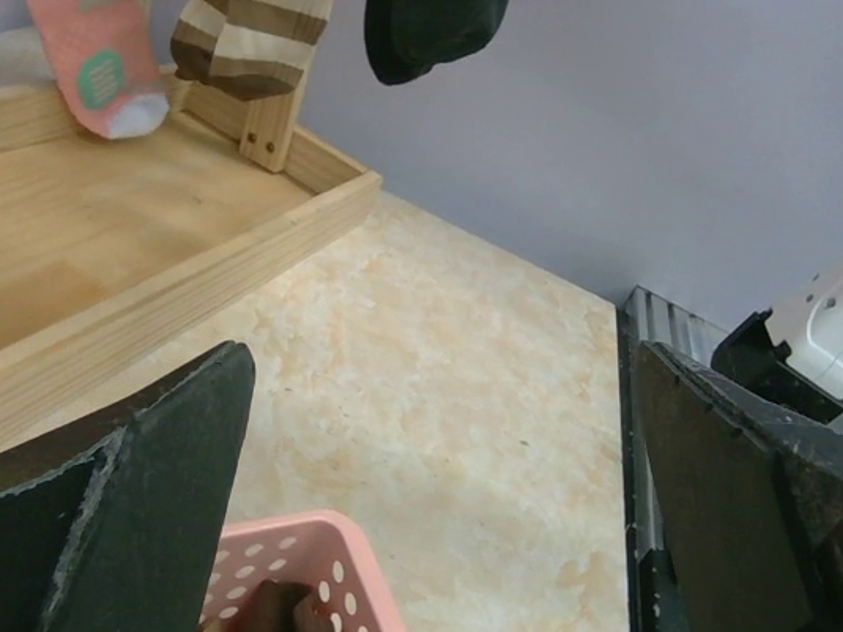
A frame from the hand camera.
end effector lateral offset to the pink basket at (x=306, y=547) - left 6cm
the pink basket ahead of fingertips along the approach axis - 2cm
